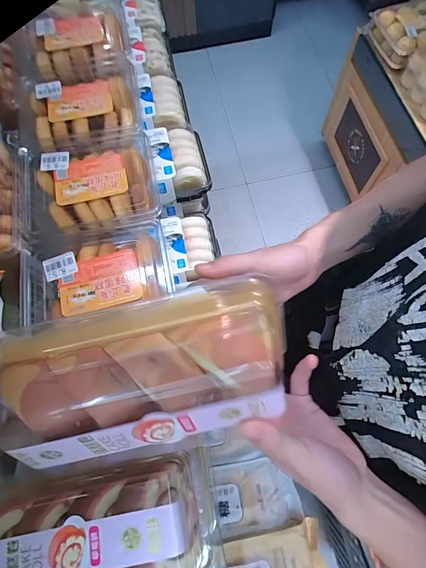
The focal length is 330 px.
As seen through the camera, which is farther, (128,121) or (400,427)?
(128,121)

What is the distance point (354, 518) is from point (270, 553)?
1.174 ft

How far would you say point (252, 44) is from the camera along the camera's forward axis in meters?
1.669

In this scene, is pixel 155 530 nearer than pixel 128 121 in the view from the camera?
Yes

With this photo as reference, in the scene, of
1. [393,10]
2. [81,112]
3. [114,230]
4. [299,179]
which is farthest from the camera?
[299,179]

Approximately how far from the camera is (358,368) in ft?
0.955

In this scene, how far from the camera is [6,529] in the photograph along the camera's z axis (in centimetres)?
28.1

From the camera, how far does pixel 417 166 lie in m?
0.361

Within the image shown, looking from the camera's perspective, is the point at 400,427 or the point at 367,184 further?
the point at 367,184

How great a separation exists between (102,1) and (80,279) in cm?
51.4

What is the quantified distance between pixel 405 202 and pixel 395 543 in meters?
0.298

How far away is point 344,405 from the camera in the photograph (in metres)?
0.324

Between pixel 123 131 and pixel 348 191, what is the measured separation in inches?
50.84

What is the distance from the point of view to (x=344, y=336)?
0.332m

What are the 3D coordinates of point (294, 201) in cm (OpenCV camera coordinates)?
(38.3, -38.5, 156.0)

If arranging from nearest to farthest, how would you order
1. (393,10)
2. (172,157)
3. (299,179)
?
(172,157), (393,10), (299,179)

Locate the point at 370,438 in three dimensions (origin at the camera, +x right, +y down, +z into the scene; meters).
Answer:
(0.145, 0.142, 0.306)

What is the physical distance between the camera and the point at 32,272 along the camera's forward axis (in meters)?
0.425

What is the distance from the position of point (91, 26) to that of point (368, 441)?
72.1 centimetres

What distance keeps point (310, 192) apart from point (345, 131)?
30.0 centimetres

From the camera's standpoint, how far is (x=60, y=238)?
440 millimetres

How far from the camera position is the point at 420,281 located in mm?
242

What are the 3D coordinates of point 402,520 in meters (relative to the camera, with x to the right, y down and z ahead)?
(0.144, 0.179, 0.252)
